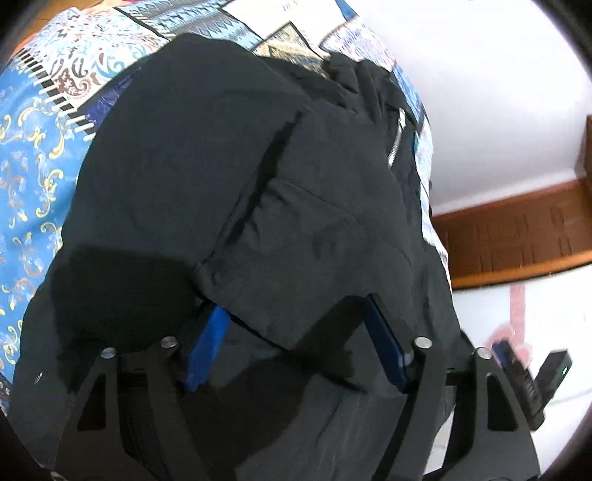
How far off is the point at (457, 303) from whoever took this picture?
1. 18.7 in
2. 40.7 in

2.

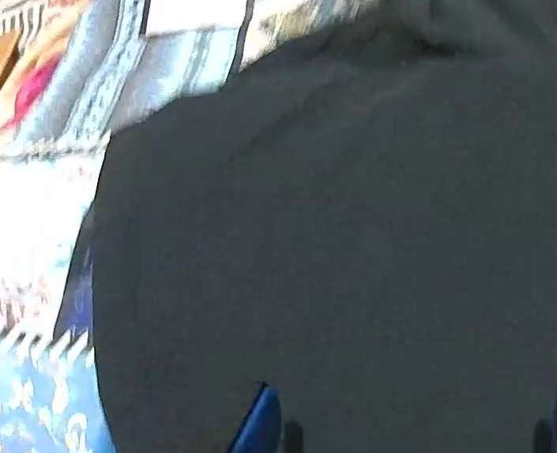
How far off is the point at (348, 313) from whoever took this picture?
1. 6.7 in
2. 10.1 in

1.

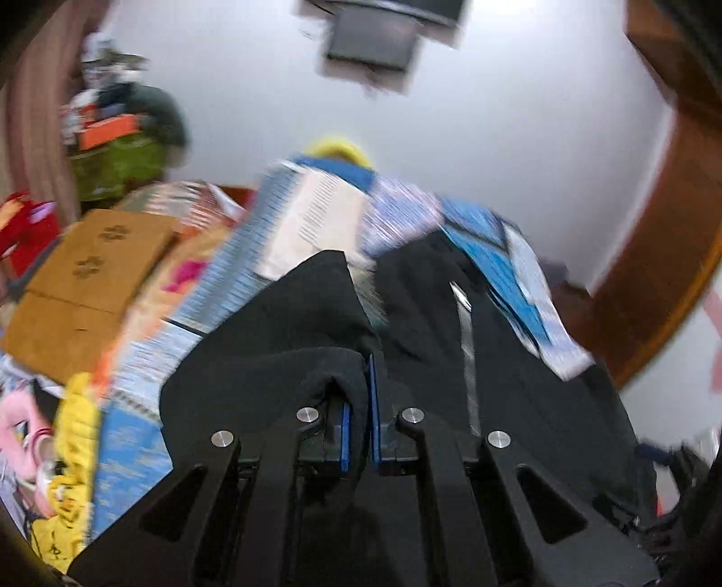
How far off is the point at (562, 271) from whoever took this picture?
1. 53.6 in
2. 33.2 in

1.

